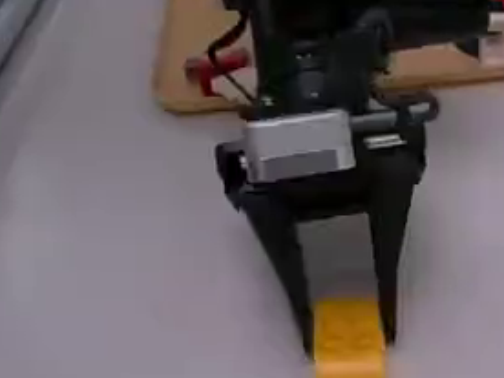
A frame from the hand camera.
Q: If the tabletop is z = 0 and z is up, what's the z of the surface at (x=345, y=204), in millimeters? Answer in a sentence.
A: It's 53 millimetres up.
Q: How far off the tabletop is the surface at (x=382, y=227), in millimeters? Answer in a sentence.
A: It's 56 millimetres up.
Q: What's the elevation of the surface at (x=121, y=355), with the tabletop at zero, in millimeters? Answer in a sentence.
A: Its height is 0 millimetres.
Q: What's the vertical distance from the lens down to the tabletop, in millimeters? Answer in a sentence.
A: The camera is at 289 millimetres.
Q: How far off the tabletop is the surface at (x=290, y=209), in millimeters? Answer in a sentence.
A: Its height is 61 millimetres.
